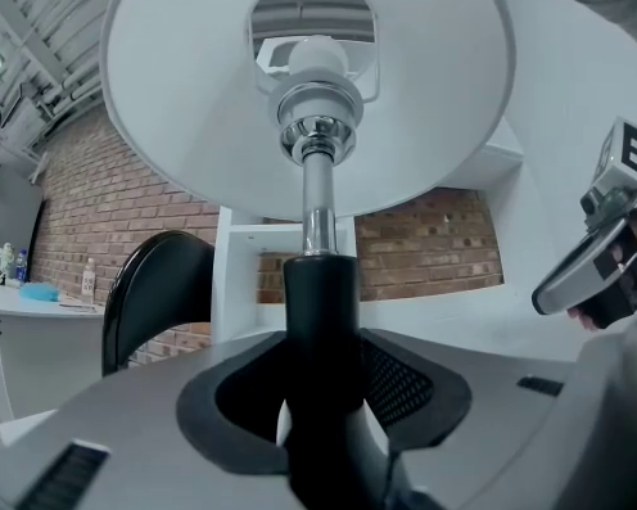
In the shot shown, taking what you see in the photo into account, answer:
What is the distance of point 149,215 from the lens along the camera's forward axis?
56.0 cm

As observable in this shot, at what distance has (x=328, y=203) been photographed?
0.097 m

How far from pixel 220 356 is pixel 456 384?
0.282ft

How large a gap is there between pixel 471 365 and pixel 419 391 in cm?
2.1

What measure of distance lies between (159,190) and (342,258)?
2.618 ft

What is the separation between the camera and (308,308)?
0.287 ft

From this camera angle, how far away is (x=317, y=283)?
8.8 cm

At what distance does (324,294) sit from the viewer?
8.7cm

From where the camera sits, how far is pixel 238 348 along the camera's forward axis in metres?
0.081

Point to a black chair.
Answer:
[154,284]

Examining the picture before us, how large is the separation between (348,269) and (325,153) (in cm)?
6.4

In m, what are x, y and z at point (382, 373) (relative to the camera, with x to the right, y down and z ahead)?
(0.028, 0.053, 0.079)

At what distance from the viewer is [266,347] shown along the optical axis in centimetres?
8.4

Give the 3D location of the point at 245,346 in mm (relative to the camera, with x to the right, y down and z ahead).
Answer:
(-33, 43, 84)

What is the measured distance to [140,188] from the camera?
0.560 metres
